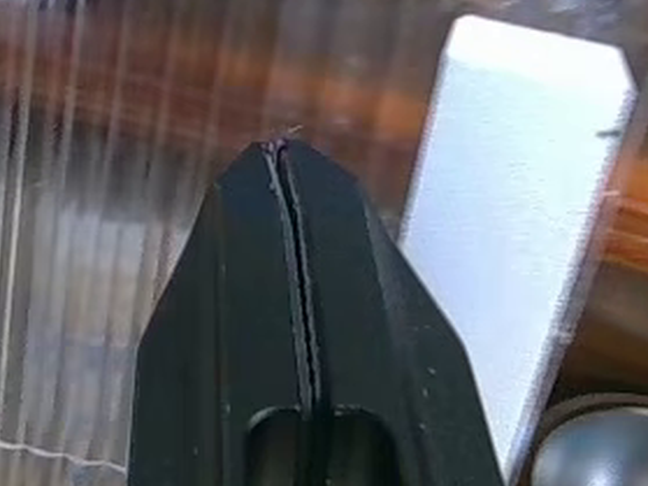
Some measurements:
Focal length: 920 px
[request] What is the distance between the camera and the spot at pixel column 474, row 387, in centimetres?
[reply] 7.7 cm.
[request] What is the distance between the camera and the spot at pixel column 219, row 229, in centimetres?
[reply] 8.7 cm.
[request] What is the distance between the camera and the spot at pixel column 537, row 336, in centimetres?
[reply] 11.1 cm.
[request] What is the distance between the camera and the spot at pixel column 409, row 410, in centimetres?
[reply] 7.3 cm.
